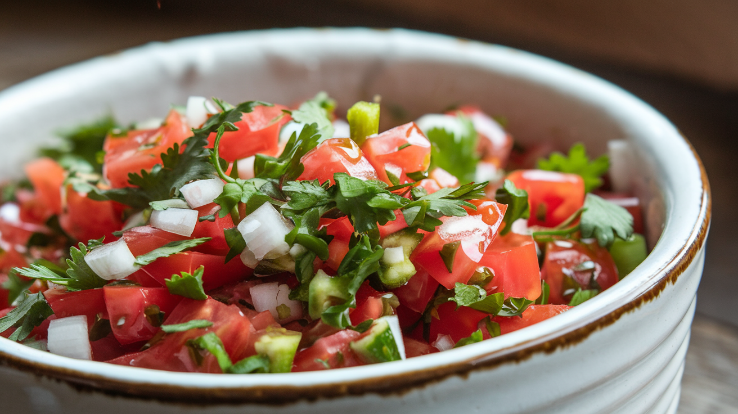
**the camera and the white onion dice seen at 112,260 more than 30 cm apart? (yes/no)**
no

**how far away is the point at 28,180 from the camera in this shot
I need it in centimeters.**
Somewhere near 26.9 cm.

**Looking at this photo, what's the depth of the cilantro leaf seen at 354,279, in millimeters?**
168 mm, roughly.

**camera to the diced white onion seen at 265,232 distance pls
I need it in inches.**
6.8 in from the camera.

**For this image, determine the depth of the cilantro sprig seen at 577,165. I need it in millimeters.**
The depth is 245 mm.

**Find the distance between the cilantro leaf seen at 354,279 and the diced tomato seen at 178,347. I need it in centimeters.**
3.5 cm

